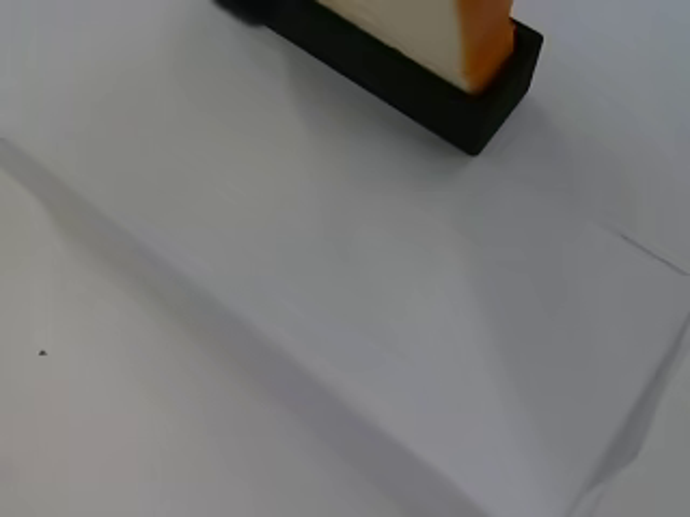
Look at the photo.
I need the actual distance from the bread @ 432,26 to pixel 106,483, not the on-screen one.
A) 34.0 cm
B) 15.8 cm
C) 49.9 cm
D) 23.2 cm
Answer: B)
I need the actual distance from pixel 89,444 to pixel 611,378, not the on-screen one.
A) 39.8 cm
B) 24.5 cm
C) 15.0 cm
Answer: C)
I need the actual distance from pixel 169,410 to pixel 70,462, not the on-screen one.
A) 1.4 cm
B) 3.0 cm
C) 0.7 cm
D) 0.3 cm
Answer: B)
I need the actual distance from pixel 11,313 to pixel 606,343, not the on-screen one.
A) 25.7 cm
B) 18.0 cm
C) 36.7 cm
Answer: B)
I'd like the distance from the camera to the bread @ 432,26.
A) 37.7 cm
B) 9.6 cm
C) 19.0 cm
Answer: C)
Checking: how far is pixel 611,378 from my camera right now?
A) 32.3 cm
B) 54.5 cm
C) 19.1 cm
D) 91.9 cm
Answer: C)
